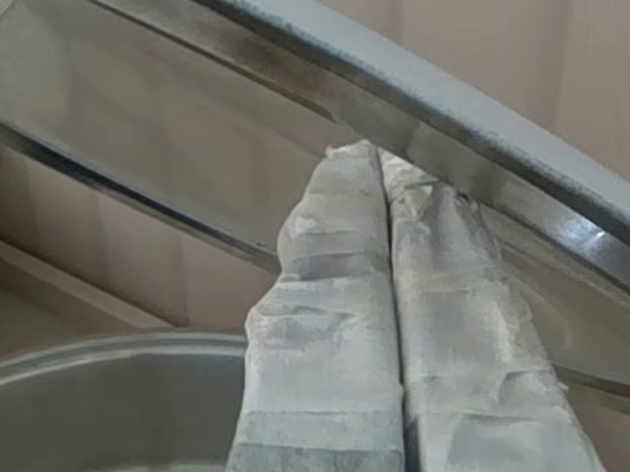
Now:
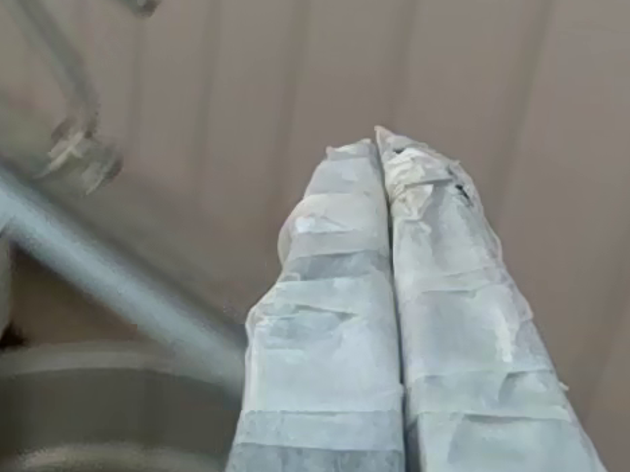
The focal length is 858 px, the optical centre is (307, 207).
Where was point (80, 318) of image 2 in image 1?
[48, 316]
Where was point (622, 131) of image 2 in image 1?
out of view
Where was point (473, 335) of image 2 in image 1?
on the gripper
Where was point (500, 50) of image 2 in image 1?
out of view
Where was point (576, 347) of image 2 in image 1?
out of view
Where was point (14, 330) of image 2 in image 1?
out of view
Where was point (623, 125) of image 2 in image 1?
out of view
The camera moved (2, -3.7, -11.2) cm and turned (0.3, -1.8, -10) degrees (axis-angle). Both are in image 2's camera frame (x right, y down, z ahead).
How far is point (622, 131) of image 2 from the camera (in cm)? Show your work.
Same point in image 1: out of view, so can't triangulate
Estimated depth ~ 40.5 cm
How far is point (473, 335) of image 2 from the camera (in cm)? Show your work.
Same point in image 1: it moves with the camera, so can't triangulate
Estimated depth ~ 8.7 cm
